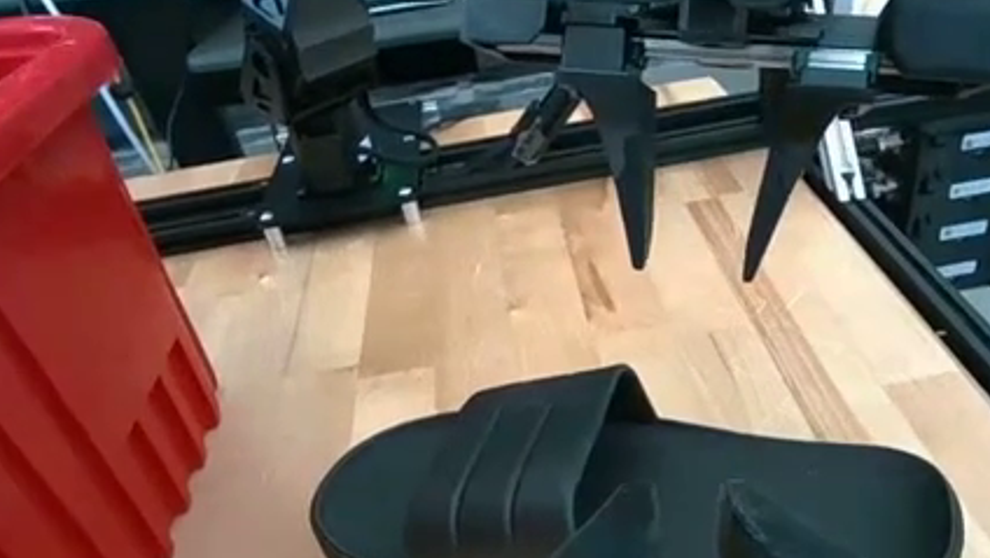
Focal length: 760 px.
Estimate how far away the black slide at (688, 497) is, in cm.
31.9
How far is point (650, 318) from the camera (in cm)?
46.9
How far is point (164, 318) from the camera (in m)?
0.38
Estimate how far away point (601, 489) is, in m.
0.32
